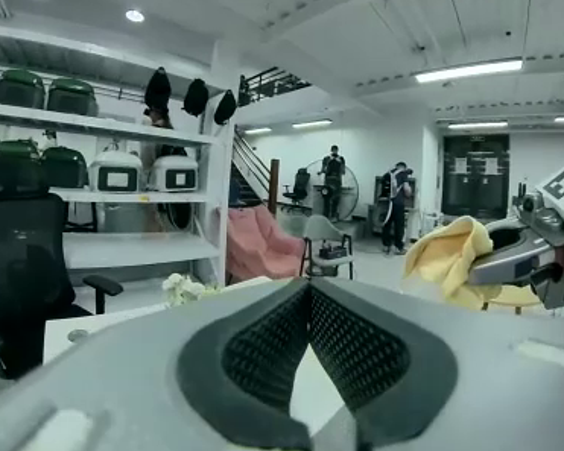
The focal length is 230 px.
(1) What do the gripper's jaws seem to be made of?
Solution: They seem to be made of dark, textured rubber or plastic.
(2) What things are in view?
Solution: Shelves, chairs, two people, stairs, flowers, a yellow cloth, gripper jaws
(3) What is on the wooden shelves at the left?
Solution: The shelves are white; they hold green and white cases.
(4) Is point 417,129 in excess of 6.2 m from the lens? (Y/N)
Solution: N
